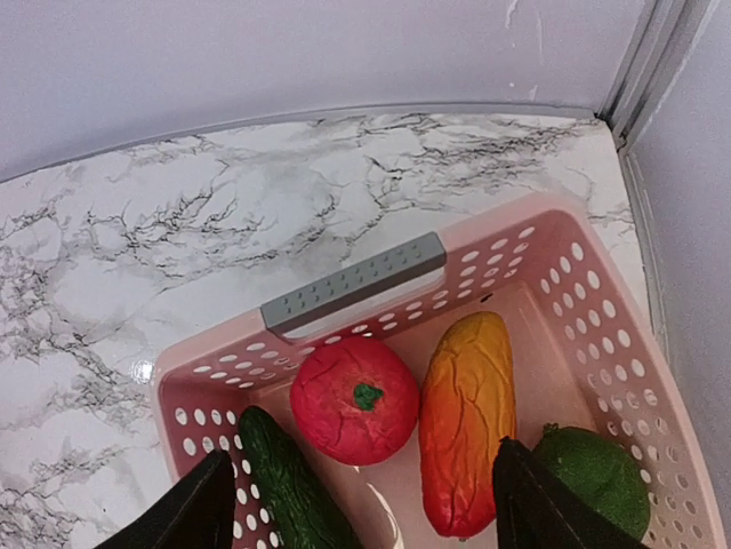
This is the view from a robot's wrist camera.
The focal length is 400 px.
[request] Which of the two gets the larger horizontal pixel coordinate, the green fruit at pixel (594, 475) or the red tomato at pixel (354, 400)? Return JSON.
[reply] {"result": "the green fruit"}
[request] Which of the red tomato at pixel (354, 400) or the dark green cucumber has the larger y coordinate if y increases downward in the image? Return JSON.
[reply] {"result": "the dark green cucumber"}
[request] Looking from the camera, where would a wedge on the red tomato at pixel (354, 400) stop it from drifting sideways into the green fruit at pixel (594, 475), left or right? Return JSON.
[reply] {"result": "right"}
